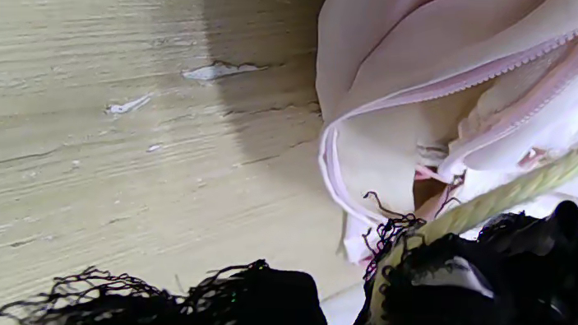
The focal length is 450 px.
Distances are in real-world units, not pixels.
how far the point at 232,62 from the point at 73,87 5.2 cm
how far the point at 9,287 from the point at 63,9 14.4 cm
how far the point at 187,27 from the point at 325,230 21.9 cm
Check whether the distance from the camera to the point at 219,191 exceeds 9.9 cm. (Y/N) Y
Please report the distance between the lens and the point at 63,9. 13.3 cm
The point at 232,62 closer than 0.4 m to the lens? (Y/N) Y
